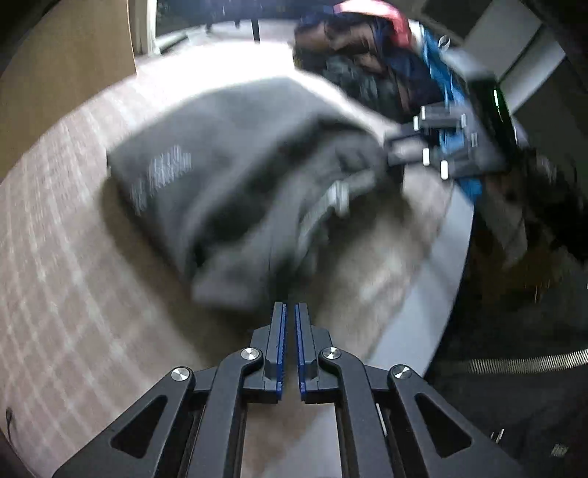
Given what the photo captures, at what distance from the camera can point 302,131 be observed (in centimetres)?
20.4

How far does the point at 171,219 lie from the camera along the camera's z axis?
15.3 cm

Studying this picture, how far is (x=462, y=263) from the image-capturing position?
0.851 ft

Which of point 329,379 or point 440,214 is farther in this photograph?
point 440,214

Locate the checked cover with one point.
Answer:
[55, 257]

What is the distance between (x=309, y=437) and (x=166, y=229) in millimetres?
212

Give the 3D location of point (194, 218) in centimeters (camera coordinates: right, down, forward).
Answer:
(-7.0, -2.0, 15.1)

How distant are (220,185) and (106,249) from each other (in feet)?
0.427

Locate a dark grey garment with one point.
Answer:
[239,154]

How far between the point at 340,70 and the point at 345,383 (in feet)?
1.603

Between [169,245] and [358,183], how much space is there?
175 millimetres

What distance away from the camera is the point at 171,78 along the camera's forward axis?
0.284m

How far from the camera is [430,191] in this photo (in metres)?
0.291

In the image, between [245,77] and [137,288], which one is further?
[245,77]

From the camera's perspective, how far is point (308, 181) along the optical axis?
0.622 ft

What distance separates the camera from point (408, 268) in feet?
0.766

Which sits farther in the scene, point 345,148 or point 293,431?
point 345,148

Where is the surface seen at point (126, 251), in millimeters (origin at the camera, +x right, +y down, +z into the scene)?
(-152, 5, 168)

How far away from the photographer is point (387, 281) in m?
0.222
